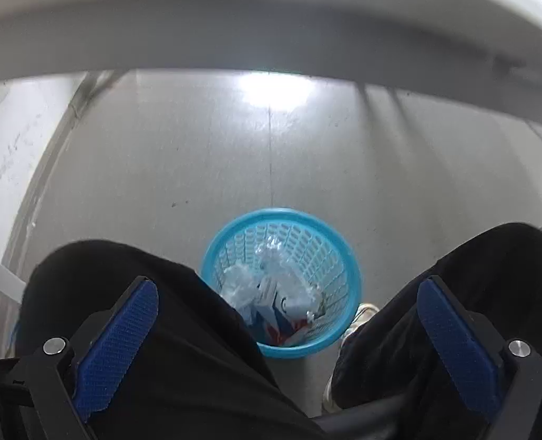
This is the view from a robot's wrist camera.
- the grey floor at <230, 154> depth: 95.1 cm
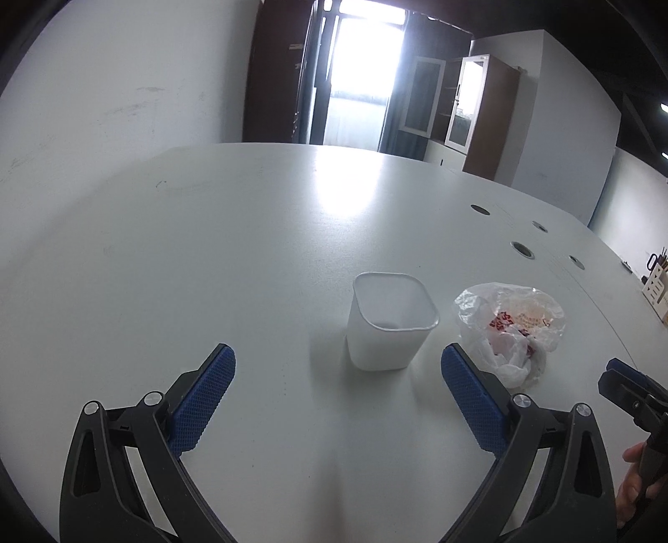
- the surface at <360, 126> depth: 289.7 cm
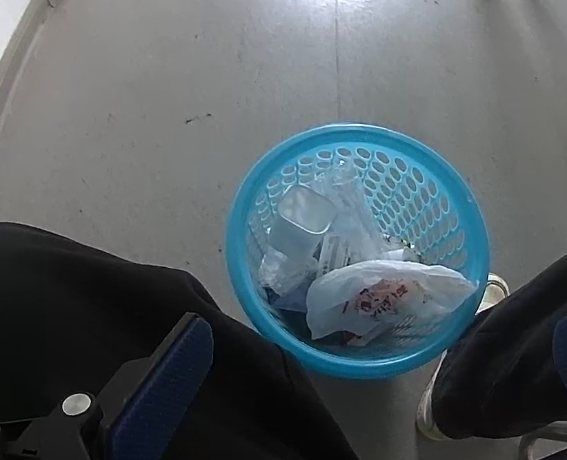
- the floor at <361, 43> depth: 78.3 cm
